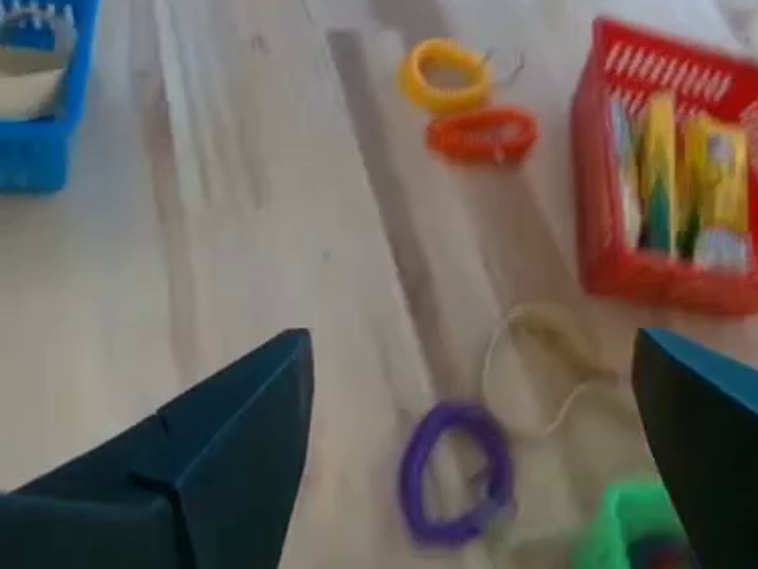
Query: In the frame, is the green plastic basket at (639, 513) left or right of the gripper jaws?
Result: right
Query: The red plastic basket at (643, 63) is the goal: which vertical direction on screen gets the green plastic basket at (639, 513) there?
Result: up
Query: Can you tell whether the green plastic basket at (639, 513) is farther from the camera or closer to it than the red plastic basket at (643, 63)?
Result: closer
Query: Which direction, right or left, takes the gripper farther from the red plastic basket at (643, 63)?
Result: left
